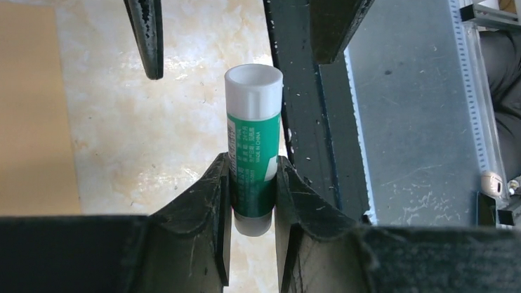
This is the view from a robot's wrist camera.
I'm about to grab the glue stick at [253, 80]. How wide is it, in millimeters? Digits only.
17
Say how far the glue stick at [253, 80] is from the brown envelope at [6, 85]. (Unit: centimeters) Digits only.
21.5
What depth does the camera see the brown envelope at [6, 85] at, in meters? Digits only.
0.216
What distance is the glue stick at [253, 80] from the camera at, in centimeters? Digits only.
9.7
